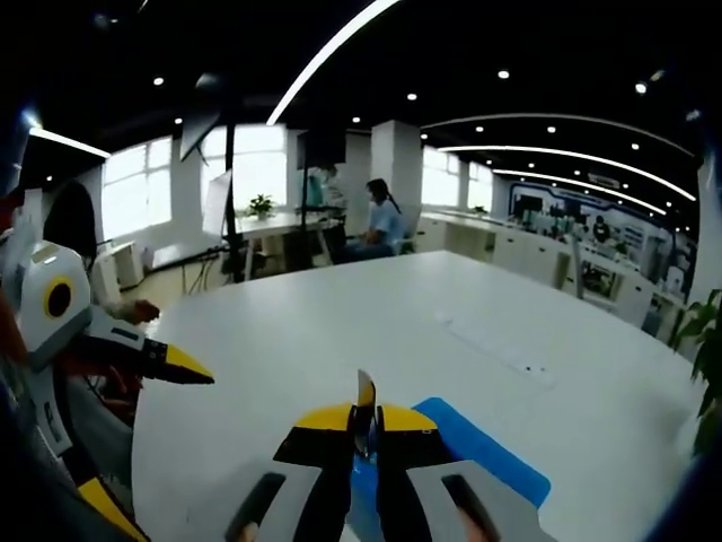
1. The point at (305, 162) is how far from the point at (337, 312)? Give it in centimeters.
150.4 cm.
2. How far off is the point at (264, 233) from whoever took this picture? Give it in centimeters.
196.3 cm.
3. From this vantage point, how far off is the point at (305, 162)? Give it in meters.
1.579 m.
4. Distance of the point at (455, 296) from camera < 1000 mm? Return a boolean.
True
